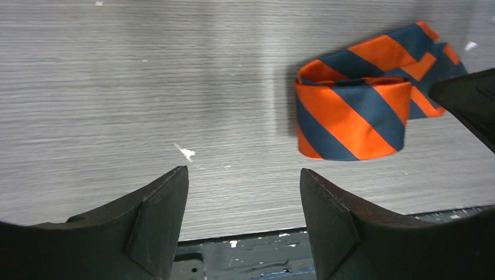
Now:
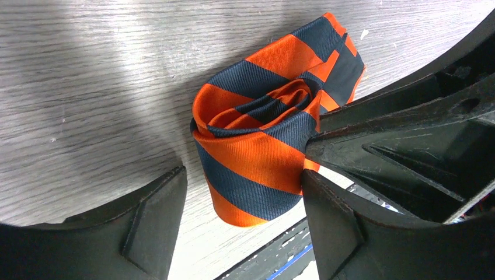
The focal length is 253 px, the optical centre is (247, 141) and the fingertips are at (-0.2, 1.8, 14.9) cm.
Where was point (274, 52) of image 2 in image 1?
[371, 47]
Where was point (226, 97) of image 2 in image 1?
[329, 71]
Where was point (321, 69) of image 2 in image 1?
[415, 68]
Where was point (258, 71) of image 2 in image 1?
[357, 59]
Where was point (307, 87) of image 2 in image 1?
[399, 79]
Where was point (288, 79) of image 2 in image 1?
[382, 70]
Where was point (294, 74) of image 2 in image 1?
[387, 67]
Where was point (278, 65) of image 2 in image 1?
[373, 57]
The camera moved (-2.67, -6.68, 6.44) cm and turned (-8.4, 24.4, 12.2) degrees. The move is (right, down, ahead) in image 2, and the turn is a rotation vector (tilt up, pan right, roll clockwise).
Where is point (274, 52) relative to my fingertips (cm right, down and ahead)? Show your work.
In image 1: (371, 47)
Lens distortion: small
Corrected for the turn = (371, 47) rotated by (8.4, -24.4, -12.2) degrees = (234, 0)
Disparity in y = 0 − 52 = -52 px
Pixels from centre = 0 − 141 = -141 px
Depth = (focal length × move down − pixels from centre × move ahead) ÷ disparity = (253 × (-6.68) − (-141) × 6.44) ÷ (-52) = (-1690.04 − (-908.04)) ÷ (-52) = -782 ÷ (-52) = 15.0 cm
Right of the camera = (x − centre x) × depth ÷ focal length = (274 − 247) × 15.0 ÷ 253 = 1.6 cm
Down from the camera = (y − centre y) × depth ÷ focal length = (52 − 141) × 15.0 ÷ 253 = -5.3 cm
From the fingertips = (right, down, depth) − fingertips = (1.6, -5.3, 15.0) − (-0.2, 1.8, 14.9) = (1.8, -7.1, 0.1) cm
Between the fingers? no
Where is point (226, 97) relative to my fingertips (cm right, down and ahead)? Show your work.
In image 1: (329, 71)
Lens distortion: small
Corrected for the turn = (329, 71) rotated by (8.4, -24.4, -12.2) degrees = (199, 27)
Disparity in y = 27 − 97 = -70 px
Pixels from centre = 27 − 141 = -114 px
Depth = (focal length × move down − pixels from centre × move ahead) ÷ disparity = (253 × (-6.68) − (-114) × 6.44) ÷ (-70) = (-1690.04 − (-734.16)) ÷ (-70) = -955.88 ÷ (-70) = 13.7 cm
Right of the camera = (x − centre x) × depth ÷ focal length = (226 − 247) × 13.7 ÷ 253 = -1.1 cm
Down from the camera = (y − centre y) × depth ÷ focal length = (97 − 141) × 13.7 ÷ 253 = -2.4 cm
From the fingertips = (right, down, depth) − fingertips = (-1.1, -2.4, 13.7) − (-0.2, 1.8, 14.9) = (-0.9, -4.2, -1.2) cm
Between the fingers? no
